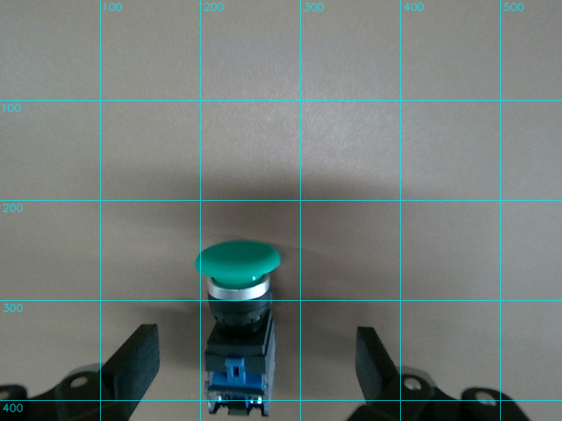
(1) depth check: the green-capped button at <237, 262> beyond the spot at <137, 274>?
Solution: nope
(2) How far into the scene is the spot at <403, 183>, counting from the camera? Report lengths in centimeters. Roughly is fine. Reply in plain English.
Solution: I'd estimate 17 centimetres.
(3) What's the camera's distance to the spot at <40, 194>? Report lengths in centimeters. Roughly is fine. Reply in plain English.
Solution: The camera is 18 centimetres from the spot at <40, 194>.
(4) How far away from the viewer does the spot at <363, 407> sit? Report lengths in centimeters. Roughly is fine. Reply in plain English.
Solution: I'd say 9 centimetres.
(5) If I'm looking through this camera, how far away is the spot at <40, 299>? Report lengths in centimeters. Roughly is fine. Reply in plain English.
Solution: Roughly 19 centimetres from the viewpoint.
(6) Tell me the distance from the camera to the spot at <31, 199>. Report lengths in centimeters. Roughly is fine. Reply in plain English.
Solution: About 18 centimetres from the camera.
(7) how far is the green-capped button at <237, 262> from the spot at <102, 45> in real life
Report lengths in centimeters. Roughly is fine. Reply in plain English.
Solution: I get 13 centimetres.
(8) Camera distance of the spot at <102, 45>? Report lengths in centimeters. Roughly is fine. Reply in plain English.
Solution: It's about 17 centimetres away.
